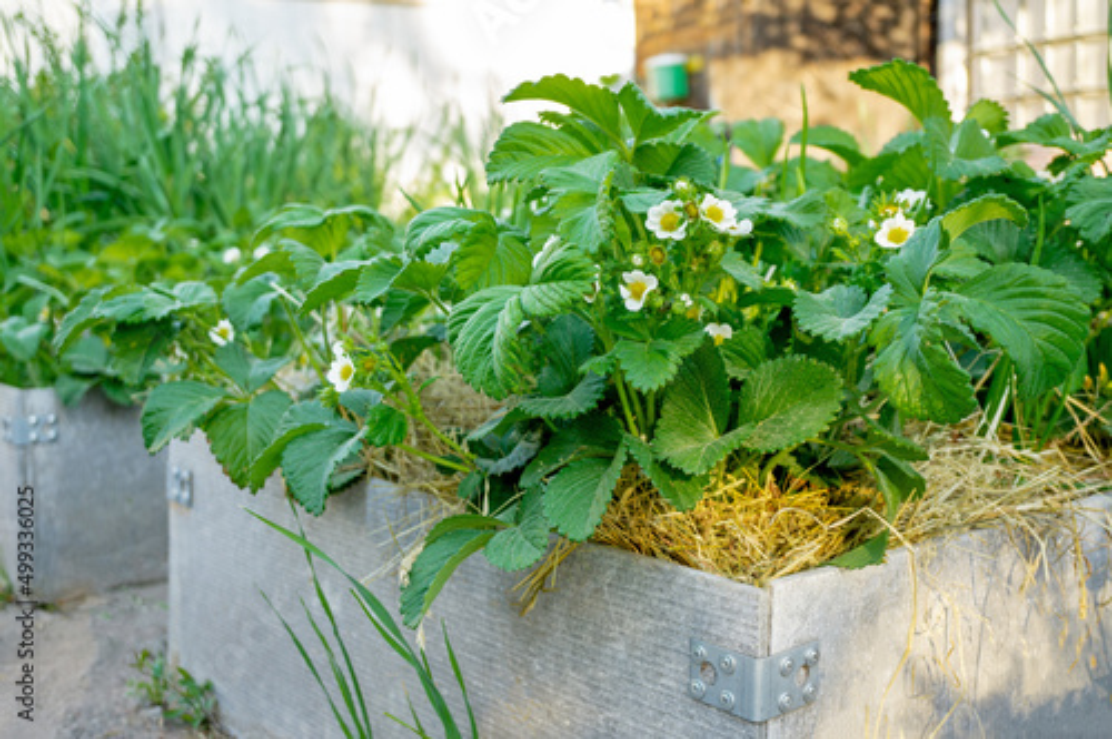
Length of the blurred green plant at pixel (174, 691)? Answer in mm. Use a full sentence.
The longest measurement of the blurred green plant at pixel (174, 691) is around 76 mm.
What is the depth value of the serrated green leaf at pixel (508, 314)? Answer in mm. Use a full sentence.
The serrated green leaf at pixel (508, 314) lies at roughly 747 mm from the camera.
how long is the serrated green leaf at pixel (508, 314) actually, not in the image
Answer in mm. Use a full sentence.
At its longest, the serrated green leaf at pixel (508, 314) measures roughly 85 mm.
